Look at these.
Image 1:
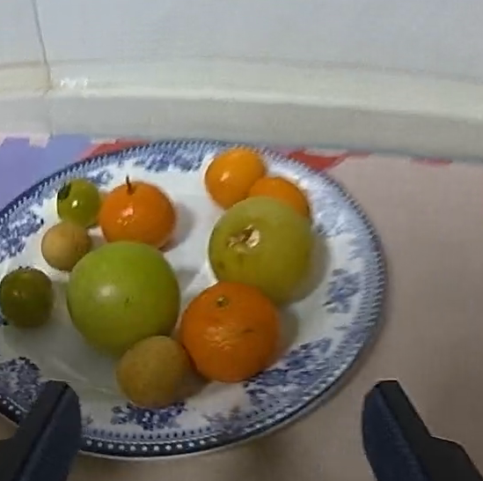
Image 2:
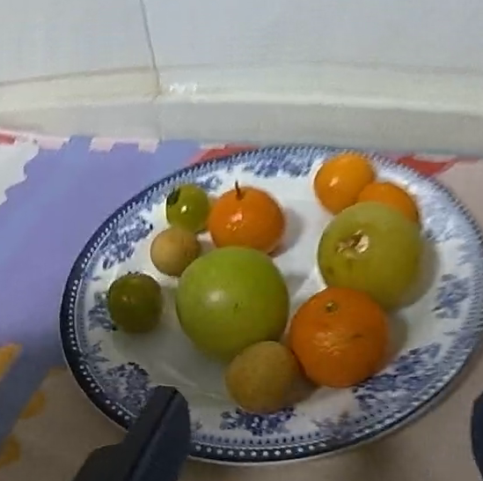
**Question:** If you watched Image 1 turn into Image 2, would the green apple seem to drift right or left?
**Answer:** right

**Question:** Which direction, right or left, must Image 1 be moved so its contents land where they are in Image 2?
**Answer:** right

